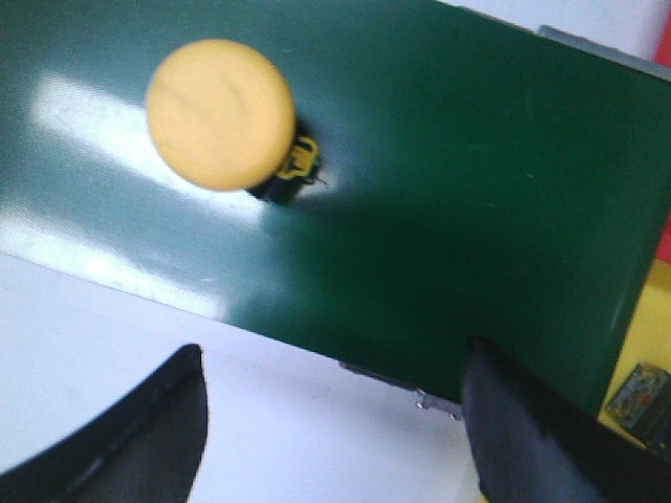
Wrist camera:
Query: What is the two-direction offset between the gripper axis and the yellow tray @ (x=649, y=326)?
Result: right 0.17 meters, down 0.07 meters
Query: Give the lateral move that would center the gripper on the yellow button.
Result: left 0.03 meters
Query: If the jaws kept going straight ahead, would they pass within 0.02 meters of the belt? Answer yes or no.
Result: no
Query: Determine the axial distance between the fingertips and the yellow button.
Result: 0.04 meters
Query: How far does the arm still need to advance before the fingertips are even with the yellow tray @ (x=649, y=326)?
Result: 0.15 meters
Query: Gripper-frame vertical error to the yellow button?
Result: up 0.05 meters
